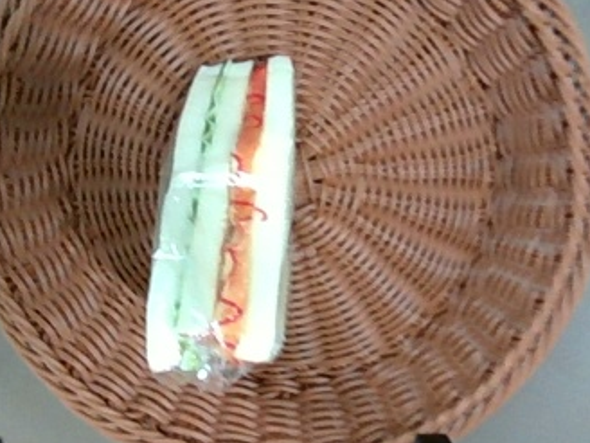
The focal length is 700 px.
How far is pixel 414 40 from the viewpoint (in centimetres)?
33.3

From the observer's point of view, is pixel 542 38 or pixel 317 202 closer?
pixel 542 38

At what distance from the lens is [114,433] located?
341mm

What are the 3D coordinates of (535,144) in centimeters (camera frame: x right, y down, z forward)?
(11.1, -3.5, 32.2)

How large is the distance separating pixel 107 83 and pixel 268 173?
0.370 ft

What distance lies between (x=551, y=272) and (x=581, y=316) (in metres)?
0.074

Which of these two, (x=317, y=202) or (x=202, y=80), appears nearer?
(x=202, y=80)

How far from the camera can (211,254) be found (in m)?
0.272

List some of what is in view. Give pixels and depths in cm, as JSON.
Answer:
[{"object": "basket", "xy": [511, 44], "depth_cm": 31.0}, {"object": "sandwich", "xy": [225, 215], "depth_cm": 27.9}]

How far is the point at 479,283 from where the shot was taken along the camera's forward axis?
0.355 m

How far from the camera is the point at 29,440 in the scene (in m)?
0.405

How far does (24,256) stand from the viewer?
0.340 m

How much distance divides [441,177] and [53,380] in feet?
0.703

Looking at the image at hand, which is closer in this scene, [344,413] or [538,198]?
[538,198]

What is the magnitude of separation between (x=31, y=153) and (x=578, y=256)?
0.262 m

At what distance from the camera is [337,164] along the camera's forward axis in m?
0.344

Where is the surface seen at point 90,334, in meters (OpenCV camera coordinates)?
(-0.104, 0.057, 0.355)

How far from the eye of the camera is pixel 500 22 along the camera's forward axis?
12.15 inches
